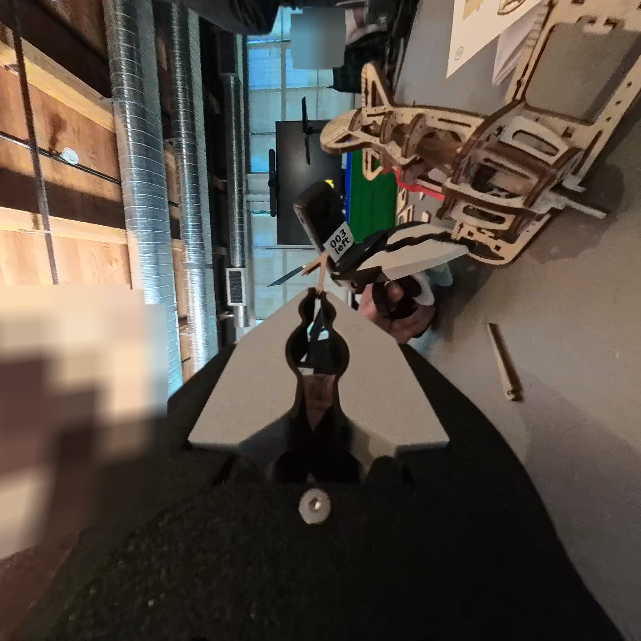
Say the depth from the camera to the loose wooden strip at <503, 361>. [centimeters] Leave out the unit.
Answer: 16.6
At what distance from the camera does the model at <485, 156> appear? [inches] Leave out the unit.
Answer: 4.3
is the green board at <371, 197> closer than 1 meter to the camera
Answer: yes
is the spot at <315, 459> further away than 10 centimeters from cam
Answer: yes
